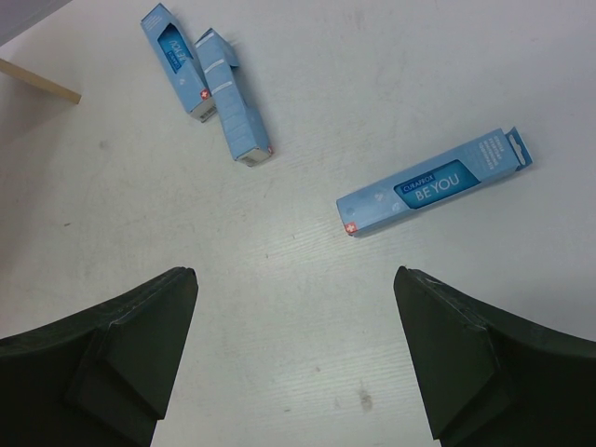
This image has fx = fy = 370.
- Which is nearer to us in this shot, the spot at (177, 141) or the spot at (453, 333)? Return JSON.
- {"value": "spot at (453, 333)"}
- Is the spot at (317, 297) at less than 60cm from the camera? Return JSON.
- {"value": true}
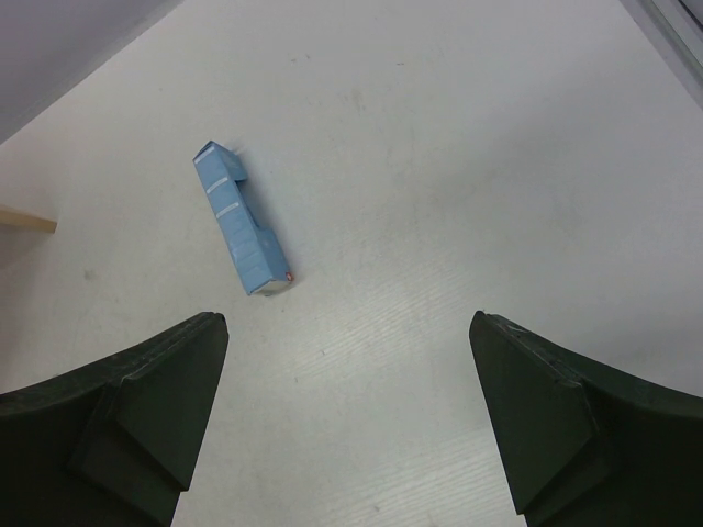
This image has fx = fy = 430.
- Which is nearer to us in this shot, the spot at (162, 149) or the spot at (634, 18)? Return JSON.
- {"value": "spot at (634, 18)"}
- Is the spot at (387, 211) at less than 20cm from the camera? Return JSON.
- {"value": false}
